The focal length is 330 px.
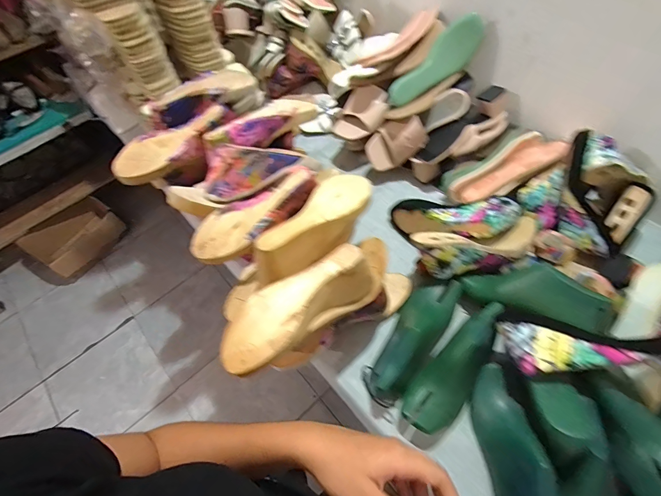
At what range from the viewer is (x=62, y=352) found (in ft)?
5.077

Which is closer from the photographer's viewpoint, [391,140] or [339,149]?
[391,140]

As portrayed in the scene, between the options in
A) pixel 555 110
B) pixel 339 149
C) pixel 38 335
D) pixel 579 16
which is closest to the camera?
pixel 579 16

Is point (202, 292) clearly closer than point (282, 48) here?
No

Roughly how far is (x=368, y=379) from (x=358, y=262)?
0.778ft

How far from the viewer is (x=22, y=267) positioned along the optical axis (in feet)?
5.766

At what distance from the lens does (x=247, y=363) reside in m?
0.381

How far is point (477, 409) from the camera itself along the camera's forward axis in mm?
511

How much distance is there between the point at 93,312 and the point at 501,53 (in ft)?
6.164

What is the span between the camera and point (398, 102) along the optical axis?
728 mm

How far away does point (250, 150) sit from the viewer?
1.742 ft

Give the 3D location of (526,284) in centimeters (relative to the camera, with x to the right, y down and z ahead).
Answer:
(31.6, 5.9, 53.1)

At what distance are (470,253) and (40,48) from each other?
1.638m

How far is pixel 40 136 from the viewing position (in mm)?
1321

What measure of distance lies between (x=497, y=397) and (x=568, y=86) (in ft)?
2.060

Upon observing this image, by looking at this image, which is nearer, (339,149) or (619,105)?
(619,105)

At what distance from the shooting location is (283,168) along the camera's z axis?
0.574 m

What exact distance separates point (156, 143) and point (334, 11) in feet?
2.130

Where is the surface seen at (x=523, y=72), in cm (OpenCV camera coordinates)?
(41.0, -37.2, 70.0)

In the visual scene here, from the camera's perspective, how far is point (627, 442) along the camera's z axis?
1.373ft

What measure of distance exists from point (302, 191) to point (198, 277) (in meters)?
1.269

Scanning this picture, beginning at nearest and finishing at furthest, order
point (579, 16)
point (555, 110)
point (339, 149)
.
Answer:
point (579, 16) → point (555, 110) → point (339, 149)

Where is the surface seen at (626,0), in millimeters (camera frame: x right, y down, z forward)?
(512, -428, 570)
